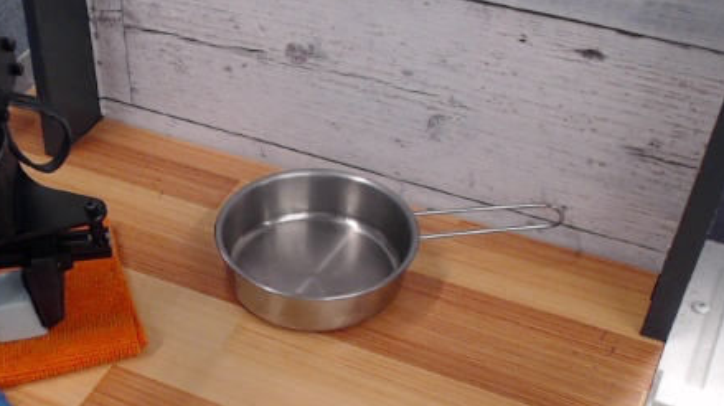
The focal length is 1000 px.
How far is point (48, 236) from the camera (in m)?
0.431
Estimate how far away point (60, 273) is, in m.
0.435
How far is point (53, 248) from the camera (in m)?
0.432
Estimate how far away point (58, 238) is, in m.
0.431
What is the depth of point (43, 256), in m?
0.430
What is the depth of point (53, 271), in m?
0.433
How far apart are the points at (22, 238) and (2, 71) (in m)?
0.074
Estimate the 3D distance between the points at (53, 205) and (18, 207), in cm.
1.5
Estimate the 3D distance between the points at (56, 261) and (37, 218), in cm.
2.0
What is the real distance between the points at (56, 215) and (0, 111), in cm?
6.1
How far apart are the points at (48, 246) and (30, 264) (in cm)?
1.1
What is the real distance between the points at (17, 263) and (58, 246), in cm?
2.3
